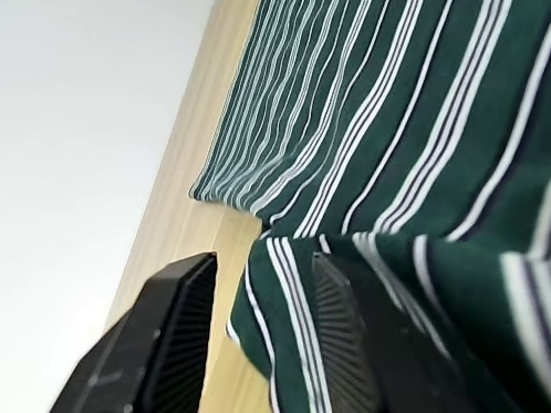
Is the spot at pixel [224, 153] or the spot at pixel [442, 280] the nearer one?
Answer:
spot at pixel [442, 280]
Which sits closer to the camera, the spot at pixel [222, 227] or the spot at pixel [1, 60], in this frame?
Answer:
spot at pixel [222, 227]
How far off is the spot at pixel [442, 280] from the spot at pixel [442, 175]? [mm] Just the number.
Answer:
38
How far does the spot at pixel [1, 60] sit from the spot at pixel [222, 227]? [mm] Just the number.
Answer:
500
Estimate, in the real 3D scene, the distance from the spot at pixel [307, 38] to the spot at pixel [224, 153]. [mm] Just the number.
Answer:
127
